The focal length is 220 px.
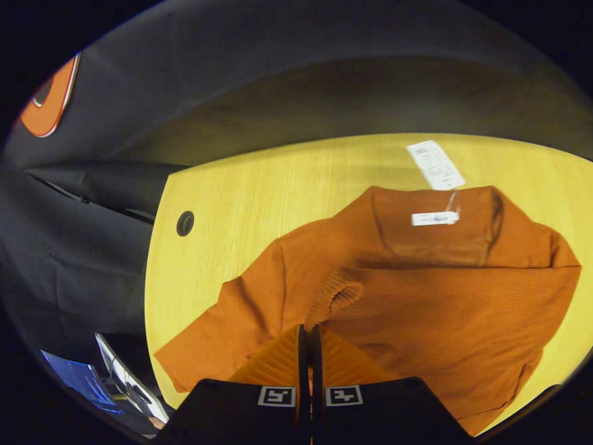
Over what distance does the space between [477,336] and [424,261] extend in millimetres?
126

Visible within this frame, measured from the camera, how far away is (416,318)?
0.603 ft

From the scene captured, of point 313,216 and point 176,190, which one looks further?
point 176,190

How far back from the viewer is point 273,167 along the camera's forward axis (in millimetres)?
351

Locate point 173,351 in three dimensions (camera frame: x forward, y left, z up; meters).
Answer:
(0.318, 0.262, -0.293)

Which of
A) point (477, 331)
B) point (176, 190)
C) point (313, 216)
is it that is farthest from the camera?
point (176, 190)

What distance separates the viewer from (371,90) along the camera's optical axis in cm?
17.2

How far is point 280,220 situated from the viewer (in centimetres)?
31.1

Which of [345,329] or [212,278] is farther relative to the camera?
[212,278]

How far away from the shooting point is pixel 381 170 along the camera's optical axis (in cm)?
27.5

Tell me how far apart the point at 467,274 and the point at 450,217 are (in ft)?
0.26

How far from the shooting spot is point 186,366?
0.29m

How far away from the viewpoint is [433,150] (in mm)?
250

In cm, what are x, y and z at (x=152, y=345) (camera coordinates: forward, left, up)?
(36.0, 36.3, -33.1)

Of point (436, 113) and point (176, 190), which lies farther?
point (176, 190)

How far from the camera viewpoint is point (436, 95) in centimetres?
15.3

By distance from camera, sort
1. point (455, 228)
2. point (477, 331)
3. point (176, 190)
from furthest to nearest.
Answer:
point (176, 190) → point (455, 228) → point (477, 331)

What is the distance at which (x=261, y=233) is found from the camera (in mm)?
318

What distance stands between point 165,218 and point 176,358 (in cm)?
35.1

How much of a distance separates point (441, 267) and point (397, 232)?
0.235 feet

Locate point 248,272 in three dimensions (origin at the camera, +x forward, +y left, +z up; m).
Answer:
(0.296, 0.069, -0.079)

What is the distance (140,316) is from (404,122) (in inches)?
47.51

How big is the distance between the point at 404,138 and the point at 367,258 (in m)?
0.21
